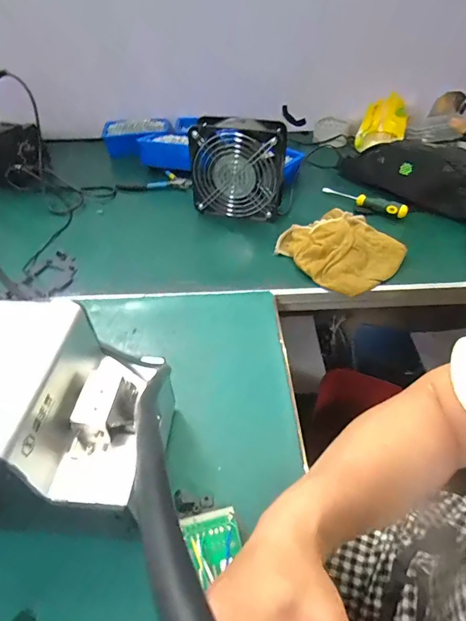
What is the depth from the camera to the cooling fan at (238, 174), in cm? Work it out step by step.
Edge pixels: (236, 116), (236, 218)
Real span parallel to the image plane: about 17.0 cm
Span in the image = 218 - 116 = 102 px
Focal length: about 370 px
Distance = focal length * real span / span in the image = 370 * 17.0 / 102 = 61.7 cm
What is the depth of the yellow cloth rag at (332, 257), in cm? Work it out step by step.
Edge pixels: (291, 225), (380, 284)
Real span parallel to the image plane: about 16.1 cm
Span in the image = sqrt((380 - 291)^2 + (284 - 225)^2) = 107 px
Distance = focal length * real span / span in the image = 370 * 16.1 / 107 = 55.7 cm
